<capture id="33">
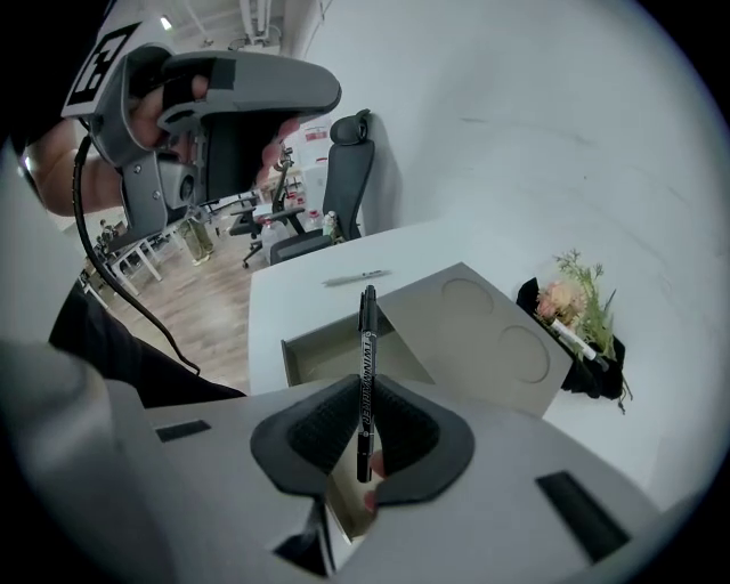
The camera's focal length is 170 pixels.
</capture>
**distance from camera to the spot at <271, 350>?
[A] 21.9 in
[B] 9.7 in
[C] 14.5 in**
[B]

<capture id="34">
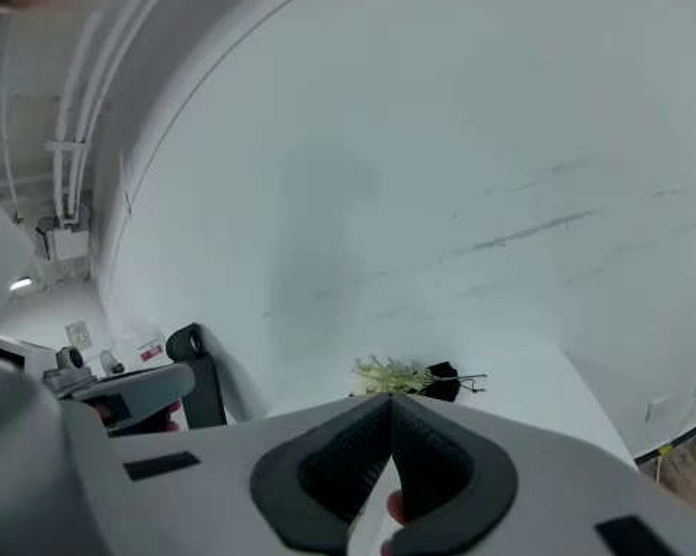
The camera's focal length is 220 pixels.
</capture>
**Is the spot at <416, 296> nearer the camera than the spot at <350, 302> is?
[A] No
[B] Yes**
[B]

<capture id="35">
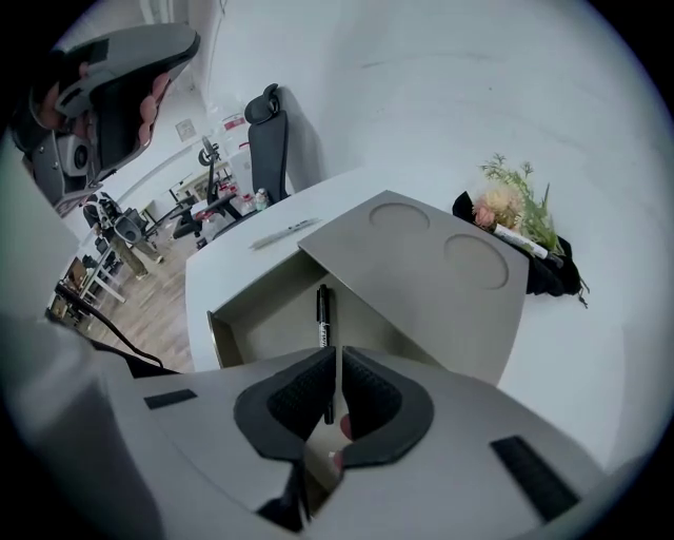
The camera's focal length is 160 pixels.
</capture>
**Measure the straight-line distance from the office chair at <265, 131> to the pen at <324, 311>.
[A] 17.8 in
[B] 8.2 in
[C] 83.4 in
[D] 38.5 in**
[D]

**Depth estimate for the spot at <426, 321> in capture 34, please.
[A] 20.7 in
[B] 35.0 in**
[A]

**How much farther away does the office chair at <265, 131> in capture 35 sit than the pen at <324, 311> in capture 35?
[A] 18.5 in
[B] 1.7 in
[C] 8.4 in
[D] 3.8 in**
[A]

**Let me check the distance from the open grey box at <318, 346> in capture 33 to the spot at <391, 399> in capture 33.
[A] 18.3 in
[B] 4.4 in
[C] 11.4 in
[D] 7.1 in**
[D]

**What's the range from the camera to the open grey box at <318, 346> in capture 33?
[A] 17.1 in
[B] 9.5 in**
[B]

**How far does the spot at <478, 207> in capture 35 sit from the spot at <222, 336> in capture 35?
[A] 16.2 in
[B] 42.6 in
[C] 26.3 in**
[A]

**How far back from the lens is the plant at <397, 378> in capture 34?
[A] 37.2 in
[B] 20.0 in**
[B]

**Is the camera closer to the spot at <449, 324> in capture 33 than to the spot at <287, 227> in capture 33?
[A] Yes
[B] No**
[A]

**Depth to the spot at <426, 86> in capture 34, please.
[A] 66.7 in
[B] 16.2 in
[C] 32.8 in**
[B]

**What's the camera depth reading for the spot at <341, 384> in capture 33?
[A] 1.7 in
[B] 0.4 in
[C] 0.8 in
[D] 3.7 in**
[D]

